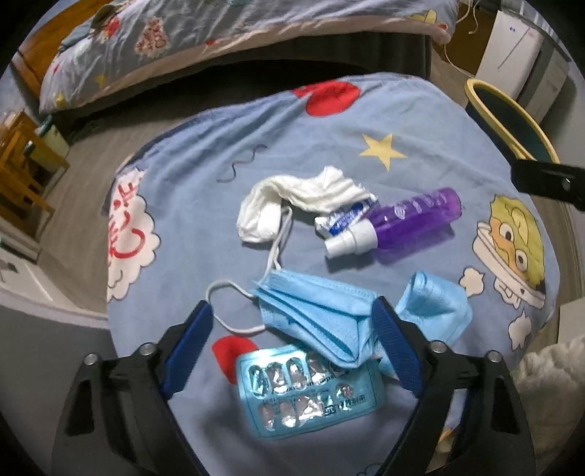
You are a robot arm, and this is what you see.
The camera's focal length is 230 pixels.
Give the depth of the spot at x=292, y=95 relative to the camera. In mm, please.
Maybe 230 mm.
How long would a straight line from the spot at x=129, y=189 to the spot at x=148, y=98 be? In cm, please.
Roughly 91.6 cm in a straight line.
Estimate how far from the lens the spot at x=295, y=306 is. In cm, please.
The depth is 13.5 cm.
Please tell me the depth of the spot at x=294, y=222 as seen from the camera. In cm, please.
Its depth is about 18.5 cm.
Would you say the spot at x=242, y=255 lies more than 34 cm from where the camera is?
nope
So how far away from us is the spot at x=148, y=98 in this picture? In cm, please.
That's 71.8 cm.
